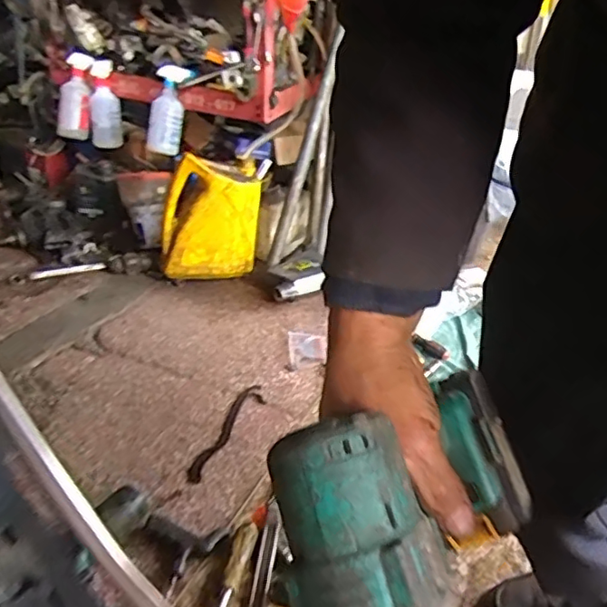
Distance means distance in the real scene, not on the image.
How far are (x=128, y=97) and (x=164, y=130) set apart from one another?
0.257 m

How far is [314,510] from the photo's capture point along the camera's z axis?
0.737 ft

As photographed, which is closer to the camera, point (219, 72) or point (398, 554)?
point (398, 554)

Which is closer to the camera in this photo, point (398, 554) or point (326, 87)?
point (398, 554)

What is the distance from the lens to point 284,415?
1083 mm

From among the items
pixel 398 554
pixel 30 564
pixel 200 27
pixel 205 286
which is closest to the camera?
pixel 398 554

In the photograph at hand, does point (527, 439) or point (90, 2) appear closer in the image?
point (527, 439)

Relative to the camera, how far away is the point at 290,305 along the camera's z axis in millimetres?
1411

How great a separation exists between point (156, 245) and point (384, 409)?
1.424 m

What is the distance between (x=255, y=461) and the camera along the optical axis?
3.224 ft

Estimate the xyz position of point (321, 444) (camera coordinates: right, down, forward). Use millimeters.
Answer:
(8, 56, 229)

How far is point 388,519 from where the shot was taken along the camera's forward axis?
0.225m

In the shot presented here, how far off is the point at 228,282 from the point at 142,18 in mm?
799

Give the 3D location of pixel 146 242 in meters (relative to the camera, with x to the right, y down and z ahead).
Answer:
(-0.421, -0.165, 1.613)

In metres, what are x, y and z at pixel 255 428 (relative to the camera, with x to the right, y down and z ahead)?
(-0.084, 0.225, 1.052)

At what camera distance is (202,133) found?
1.773m

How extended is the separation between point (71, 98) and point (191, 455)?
44.34 inches

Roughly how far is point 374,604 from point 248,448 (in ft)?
2.672

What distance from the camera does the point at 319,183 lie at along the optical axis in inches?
64.48

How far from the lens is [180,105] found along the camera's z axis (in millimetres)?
1542

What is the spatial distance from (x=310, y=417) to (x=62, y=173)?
1280 mm

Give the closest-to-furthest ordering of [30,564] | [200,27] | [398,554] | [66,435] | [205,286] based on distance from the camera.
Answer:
[398,554], [30,564], [66,435], [205,286], [200,27]

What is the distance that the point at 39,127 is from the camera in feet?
5.921
